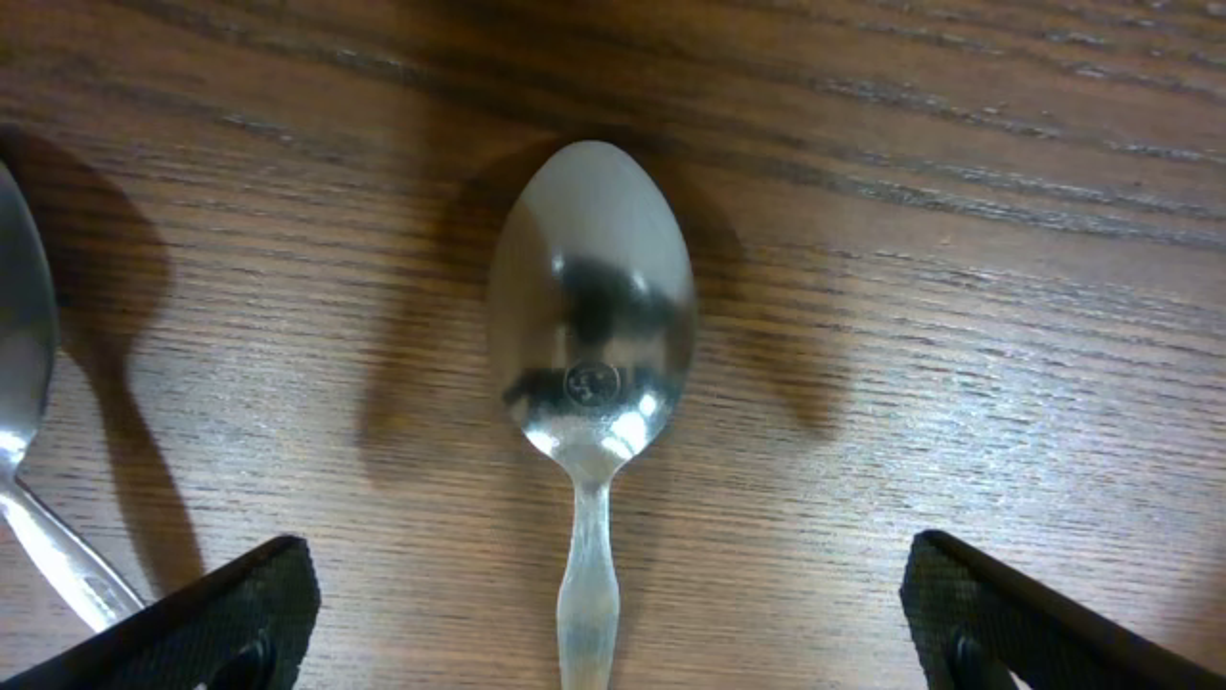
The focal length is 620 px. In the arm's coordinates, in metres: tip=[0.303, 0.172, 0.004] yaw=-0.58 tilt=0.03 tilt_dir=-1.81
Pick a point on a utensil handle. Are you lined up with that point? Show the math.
Utensil handle: at (589, 602)
Where the gripper would land: (608, 560)
Error right in the picture ≈ -0.002 m
Error up in the picture ≈ -0.011 m
Picture right, in the arm's axes = (cos(yaw), sin(yaw)) = (cos(-0.58), sin(-0.58)) = (0.836, -0.548)
Picture up, in the arm's axes = (-sin(yaw), cos(yaw)) = (0.548, 0.836)
Move = error right × picture right + error up × picture up = -0.002 × (0.836, -0.548) + (-0.011) × (0.548, 0.836) = (-0.008, -0.008) m
Target = tip + move = (0.303, 0.172) + (-0.008, -0.008) = (0.295, 0.164) m
Length of the move = √((-0.008)² + (-0.008)²) = 0.011 m
Lined up (within 0.02 m)? 0.011 < 0.02, so yes
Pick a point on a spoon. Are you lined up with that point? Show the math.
Spoon: at (594, 322)
Where the gripper would land: (608, 560)
Error right in the picture ≈ -0.001 m
Error up in the picture ≈ 0.040 m
Picture right, in the arm's axes = (cos(yaw), sin(yaw)) = (cos(-0.58), sin(-0.58)) = (0.836, -0.548)
Picture up, in the arm's axes = (-sin(yaw), cos(yaw)) = (0.548, 0.836)
Move = error right × picture right + error up × picture up = -0.001 × (0.836, -0.548) + 0.040 × (0.548, 0.836) = (0.021, 0.034) m
Target = tip + move = (0.303, 0.172) + (0.021, 0.034) = (0.324, 0.206) m
Length of the move = √(0.021² + 0.034²) = 0.040 m
Lined up (within 0.02 m)? 0.040 ≥ 0.02, so no
